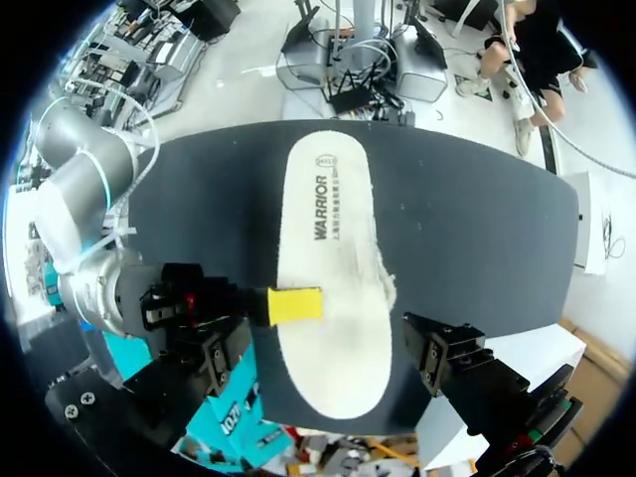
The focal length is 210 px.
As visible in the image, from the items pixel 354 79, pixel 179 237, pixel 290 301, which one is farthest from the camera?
pixel 354 79

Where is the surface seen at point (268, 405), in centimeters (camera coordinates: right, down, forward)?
(-13.2, 38.7, 38.0)

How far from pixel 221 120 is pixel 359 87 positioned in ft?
2.83

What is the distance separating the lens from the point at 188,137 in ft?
1.07

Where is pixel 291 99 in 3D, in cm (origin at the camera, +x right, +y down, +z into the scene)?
(-16.9, -75.6, 90.4)

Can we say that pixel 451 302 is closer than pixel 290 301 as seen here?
No

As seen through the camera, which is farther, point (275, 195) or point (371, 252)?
point (275, 195)

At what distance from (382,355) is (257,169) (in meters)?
0.31

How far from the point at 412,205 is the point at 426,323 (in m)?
0.24

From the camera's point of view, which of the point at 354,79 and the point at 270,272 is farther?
the point at 354,79

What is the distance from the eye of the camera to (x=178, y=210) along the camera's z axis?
1.139 feet

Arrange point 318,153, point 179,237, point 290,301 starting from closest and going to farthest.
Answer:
point 290,301 → point 318,153 → point 179,237

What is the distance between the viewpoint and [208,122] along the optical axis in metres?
1.07

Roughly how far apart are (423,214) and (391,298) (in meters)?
0.15

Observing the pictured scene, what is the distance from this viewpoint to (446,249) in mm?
290

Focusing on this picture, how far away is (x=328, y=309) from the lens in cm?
14.6

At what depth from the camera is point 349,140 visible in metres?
0.16

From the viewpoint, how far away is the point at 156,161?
1.137 feet

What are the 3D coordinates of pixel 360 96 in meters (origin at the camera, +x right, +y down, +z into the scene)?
(0.175, -0.710, 0.822)

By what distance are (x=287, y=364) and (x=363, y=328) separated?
0.212 ft

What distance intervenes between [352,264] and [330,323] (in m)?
0.05

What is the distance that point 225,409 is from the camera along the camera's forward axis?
0.23 m

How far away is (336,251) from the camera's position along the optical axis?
0.15 meters
